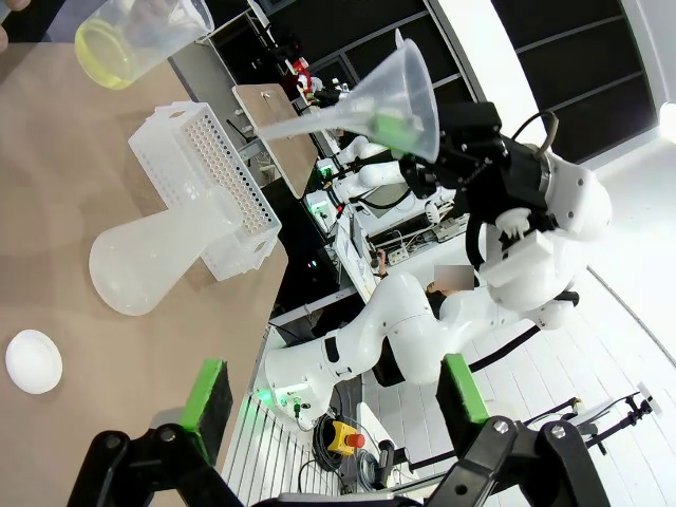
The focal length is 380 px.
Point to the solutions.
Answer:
(105, 55)

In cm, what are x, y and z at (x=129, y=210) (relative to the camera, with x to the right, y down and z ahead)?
(-27.5, -6.7, 45.5)

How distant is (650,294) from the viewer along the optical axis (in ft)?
7.49

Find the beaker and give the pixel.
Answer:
(137, 38)

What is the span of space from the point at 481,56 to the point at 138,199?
4.20 m

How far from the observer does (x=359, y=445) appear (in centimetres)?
91.6

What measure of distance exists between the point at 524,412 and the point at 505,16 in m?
3.98

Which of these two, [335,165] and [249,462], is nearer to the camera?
[249,462]

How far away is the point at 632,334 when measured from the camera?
84.84 inches

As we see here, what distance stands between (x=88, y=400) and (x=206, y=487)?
0.29 m

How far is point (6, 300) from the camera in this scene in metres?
0.24

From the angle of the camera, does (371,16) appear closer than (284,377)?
No

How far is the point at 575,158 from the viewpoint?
13.658 feet

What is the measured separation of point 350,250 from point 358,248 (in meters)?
0.16

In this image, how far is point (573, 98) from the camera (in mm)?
3779

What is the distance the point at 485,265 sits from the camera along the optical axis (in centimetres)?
34.3

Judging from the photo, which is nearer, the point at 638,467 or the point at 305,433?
the point at 305,433

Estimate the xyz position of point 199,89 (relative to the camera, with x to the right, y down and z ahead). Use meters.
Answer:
(-1.240, -1.550, 3.071)

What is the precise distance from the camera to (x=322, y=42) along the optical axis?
12.533 feet
